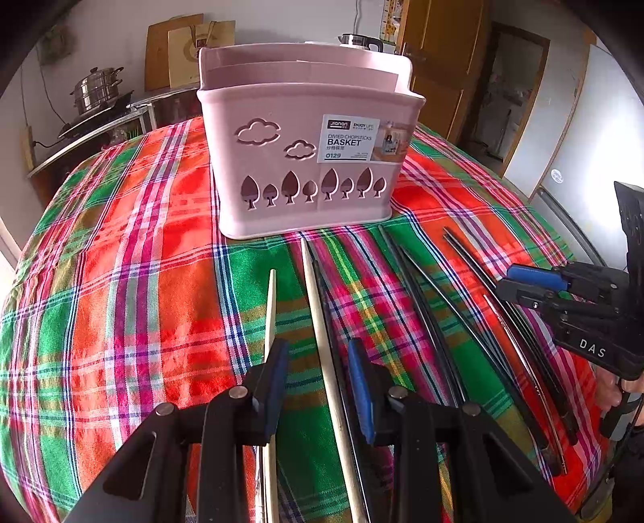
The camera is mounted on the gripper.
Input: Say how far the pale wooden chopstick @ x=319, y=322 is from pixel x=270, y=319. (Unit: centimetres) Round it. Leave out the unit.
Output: 3
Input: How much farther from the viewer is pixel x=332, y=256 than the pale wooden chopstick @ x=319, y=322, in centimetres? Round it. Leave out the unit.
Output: 3
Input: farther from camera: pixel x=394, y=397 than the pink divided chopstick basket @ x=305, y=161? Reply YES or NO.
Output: NO
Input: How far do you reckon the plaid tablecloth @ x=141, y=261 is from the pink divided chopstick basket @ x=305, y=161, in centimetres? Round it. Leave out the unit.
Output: 14
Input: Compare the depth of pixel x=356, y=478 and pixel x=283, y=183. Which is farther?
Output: pixel x=283, y=183
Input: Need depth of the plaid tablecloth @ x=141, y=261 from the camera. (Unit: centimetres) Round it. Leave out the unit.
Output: 15
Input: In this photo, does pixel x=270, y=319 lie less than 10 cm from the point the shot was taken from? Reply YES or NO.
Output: NO
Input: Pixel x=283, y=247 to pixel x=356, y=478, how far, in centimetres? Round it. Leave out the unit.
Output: 15
